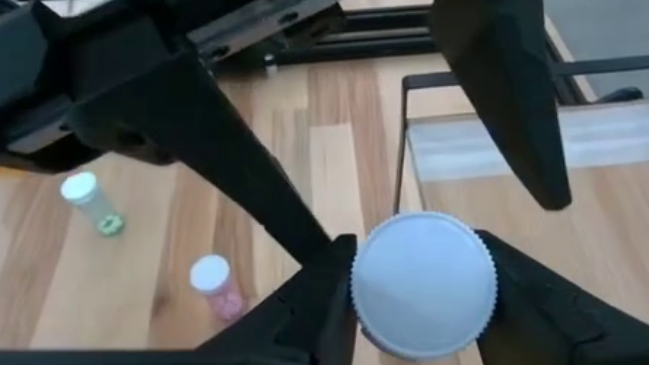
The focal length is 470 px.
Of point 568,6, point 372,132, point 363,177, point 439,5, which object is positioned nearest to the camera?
point 439,5

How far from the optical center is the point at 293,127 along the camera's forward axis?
1.628ft

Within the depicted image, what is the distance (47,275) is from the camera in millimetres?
414

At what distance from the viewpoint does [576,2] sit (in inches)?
77.50

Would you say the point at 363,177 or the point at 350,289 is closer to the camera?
the point at 350,289

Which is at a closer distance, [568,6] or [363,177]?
[363,177]

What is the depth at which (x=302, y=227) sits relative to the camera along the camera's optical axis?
114 mm

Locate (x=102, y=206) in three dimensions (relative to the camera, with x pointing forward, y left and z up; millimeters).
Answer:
(409, 183, -20)

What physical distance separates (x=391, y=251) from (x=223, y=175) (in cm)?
4.5

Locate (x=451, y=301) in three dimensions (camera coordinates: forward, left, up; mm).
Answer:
(81, -22, -21)

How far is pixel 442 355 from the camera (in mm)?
79

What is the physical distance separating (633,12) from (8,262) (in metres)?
2.318

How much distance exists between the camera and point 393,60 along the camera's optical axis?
0.552 metres

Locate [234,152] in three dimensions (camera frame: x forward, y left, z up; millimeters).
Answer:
(108, 20, 7)

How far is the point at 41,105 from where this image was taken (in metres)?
0.106

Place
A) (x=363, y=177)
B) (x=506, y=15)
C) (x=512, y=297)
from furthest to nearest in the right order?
(x=363, y=177), (x=506, y=15), (x=512, y=297)

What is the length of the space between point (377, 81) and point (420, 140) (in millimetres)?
272

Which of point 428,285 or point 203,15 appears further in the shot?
point 203,15

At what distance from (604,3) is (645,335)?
93.51 inches

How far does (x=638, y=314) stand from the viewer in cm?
20.3

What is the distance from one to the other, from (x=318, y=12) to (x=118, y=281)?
34.0cm

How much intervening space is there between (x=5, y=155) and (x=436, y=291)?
0.349ft

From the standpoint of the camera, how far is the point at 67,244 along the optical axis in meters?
0.431
